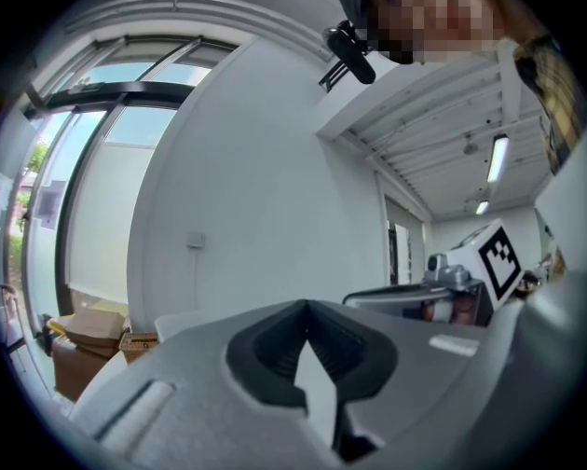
Q1. Which one is deeper in the image, point (416,221) or point (177,167)?
A1. Point (416,221).

Q2. Which is nearer in depth, point (422,223) or point (197,131)?
A2. Point (197,131).

Q3. Depth reading at point (357,138)?
A3. 1.46 m.

Q4. Would you say point (382,264) sits under 0.86 m away from the camera? Yes or no?
A4. No.

